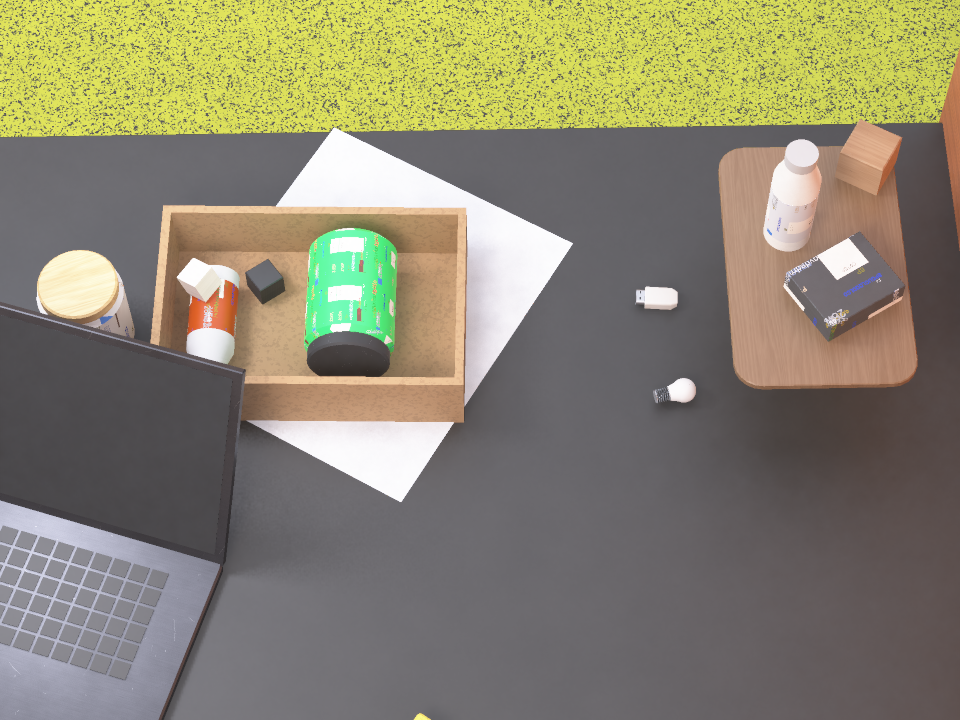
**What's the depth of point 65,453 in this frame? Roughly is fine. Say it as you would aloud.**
two hundred twenty-one centimetres

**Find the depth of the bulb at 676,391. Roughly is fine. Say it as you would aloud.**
two hundred thirty-one centimetres

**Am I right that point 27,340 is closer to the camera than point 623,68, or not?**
yep

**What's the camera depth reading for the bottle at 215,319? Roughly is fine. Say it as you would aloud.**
two hundred thirty-two centimetres

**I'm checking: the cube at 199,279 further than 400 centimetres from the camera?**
nope

